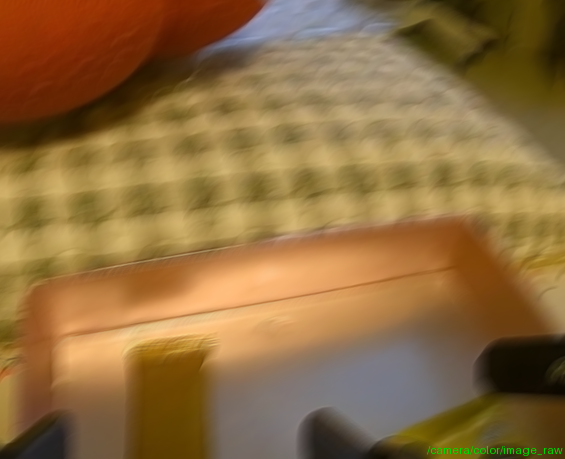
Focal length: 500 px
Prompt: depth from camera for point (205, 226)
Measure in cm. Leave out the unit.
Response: 26.4

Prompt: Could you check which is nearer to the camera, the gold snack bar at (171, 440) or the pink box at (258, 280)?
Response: gold snack bar

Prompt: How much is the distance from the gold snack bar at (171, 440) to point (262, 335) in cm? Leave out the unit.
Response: 8.1

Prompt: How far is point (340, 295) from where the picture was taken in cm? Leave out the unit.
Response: 28.9

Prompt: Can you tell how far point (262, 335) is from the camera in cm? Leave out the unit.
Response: 26.3

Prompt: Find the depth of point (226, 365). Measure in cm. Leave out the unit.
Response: 24.7

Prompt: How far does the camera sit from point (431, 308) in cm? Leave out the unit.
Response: 28.9

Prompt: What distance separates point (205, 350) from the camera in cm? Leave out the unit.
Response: 23.9

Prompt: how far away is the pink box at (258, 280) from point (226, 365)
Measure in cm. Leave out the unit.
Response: 4.9

